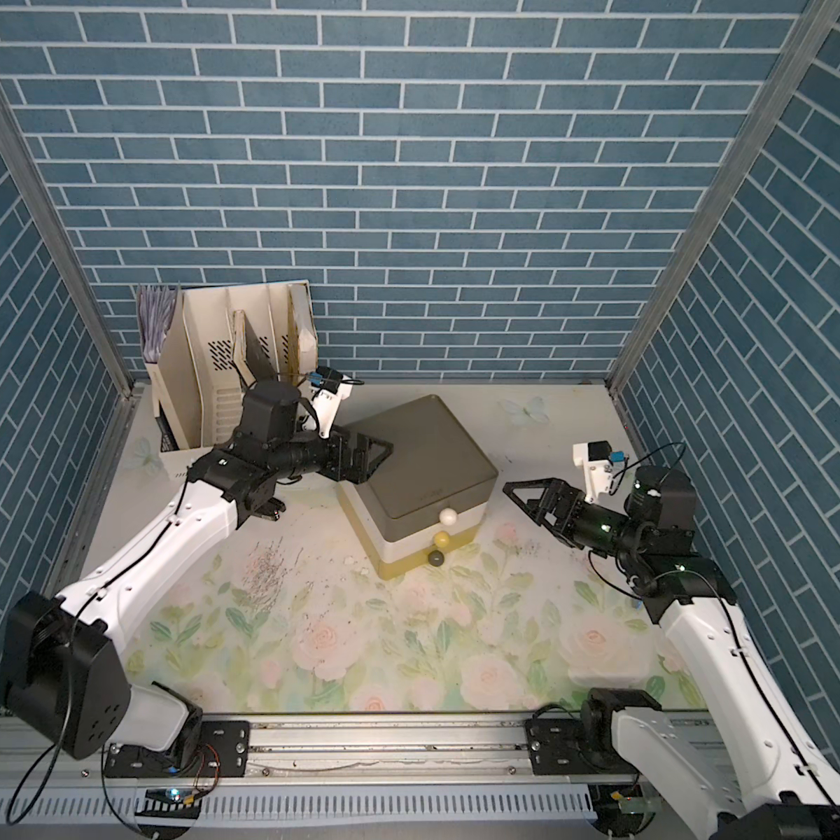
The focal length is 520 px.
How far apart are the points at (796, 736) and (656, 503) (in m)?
0.24
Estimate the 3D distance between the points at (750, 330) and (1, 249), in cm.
124.6
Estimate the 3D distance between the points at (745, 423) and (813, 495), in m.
0.16
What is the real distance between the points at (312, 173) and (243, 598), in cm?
74.9
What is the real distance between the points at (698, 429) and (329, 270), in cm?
77.9
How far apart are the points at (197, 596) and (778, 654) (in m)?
0.95
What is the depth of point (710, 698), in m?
0.48
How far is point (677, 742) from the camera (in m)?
0.58
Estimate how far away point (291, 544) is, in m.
0.97
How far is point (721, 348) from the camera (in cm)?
92.6
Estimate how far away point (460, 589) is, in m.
0.91
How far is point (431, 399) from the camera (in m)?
0.91
